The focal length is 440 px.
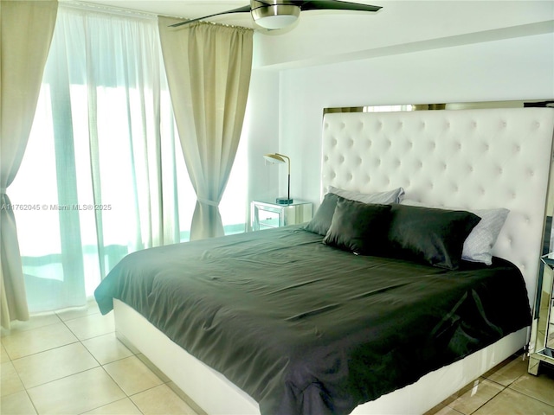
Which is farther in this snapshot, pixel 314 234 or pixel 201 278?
pixel 314 234

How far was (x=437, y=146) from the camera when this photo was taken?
3.31 meters

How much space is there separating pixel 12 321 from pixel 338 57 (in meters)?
3.36

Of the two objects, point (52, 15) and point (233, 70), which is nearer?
point (52, 15)

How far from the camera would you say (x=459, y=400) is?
2.44m

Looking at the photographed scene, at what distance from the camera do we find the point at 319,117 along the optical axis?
4.36 metres

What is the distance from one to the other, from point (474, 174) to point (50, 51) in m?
3.29

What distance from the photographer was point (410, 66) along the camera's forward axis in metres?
3.48

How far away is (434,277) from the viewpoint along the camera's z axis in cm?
257

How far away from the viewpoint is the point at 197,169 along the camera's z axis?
13.8ft

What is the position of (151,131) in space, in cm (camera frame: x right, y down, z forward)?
(-112, -68, 396)

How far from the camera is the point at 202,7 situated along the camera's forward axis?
356 centimetres

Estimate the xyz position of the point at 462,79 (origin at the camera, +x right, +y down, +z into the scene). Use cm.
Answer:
(133, -92, 316)

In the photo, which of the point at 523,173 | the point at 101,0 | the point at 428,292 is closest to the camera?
the point at 428,292

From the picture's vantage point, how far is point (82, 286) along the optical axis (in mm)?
3738

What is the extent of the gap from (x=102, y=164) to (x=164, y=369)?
6.32ft

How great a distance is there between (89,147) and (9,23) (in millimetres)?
1018

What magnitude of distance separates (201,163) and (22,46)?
1.70 metres

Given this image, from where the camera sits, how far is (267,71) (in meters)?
4.67

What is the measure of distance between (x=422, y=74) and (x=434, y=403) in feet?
7.68

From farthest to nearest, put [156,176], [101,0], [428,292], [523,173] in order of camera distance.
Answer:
[156,176], [101,0], [523,173], [428,292]

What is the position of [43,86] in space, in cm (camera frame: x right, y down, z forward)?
(-179, -93, 339)

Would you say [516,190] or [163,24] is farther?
[163,24]
